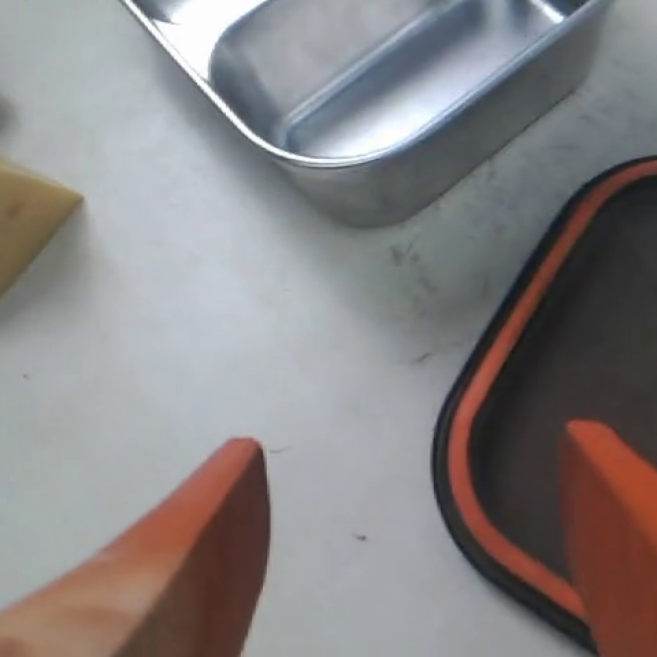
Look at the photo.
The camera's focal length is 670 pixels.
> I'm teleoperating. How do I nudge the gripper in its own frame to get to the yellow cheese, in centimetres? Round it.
left: 14 / up: 2 / forward: 14
